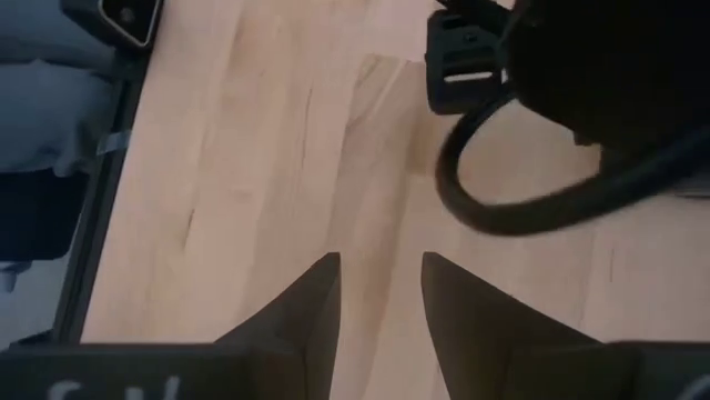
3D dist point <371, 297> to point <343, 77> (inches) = 6.1
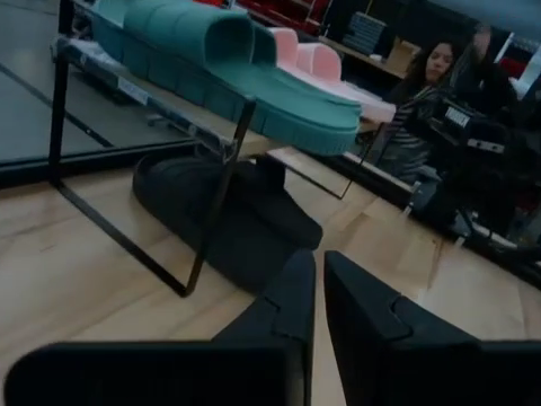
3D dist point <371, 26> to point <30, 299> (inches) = 165.2
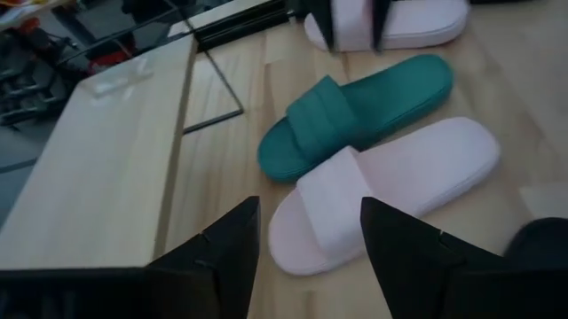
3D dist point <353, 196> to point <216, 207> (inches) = 7.9
